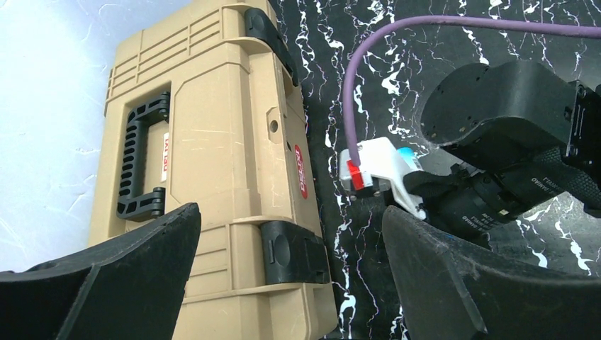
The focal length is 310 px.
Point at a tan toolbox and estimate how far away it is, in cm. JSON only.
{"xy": [201, 78], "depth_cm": 32.6}
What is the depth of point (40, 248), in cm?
31.5
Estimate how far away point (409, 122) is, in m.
0.441
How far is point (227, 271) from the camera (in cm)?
23.7
